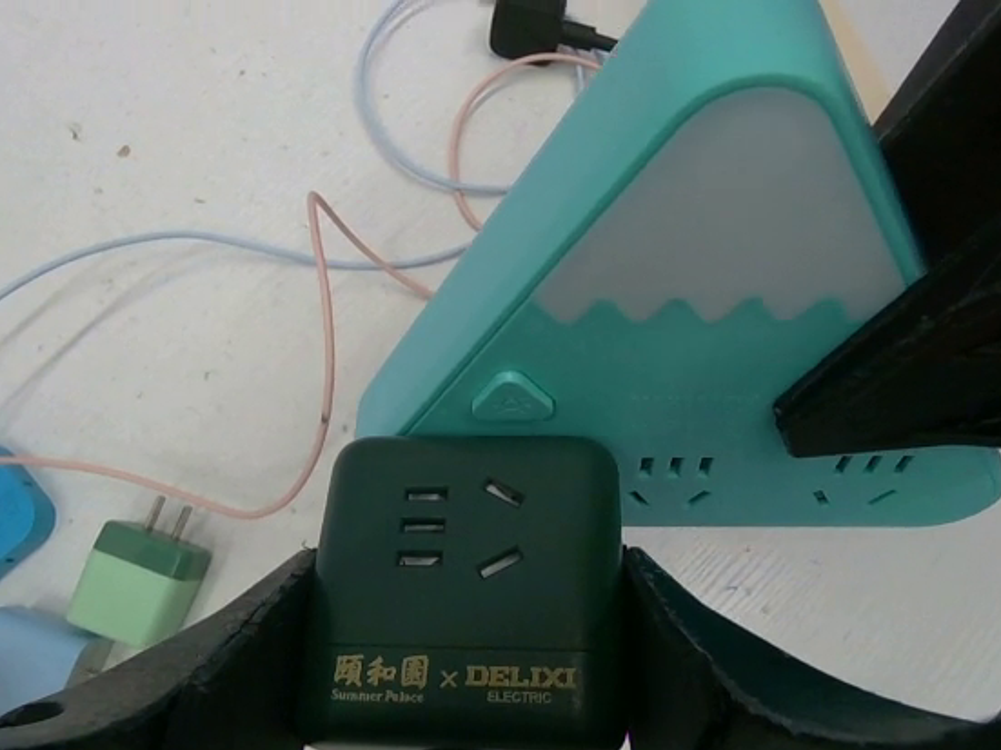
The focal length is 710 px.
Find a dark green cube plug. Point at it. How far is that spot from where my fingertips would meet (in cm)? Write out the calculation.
Where the fingertips would meet: pixel (473, 558), depth ≈ 14.8 cm
Dark green cube plug: pixel (467, 565), depth ≈ 12.2 cm
Ahead = object depth - fingertip depth = 12.2 - 14.8 = -2.6 cm
Right of the fingertips ≈ 0.0 cm
Down from the fingertips ≈ -0.3 cm
Total distance = √(ahead² + right² + down²) = √((-2.6)² + 0.0² + (-0.3)²) = 2.6 cm
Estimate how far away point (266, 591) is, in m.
0.116
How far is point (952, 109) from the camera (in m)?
0.117
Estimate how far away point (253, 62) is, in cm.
36.2
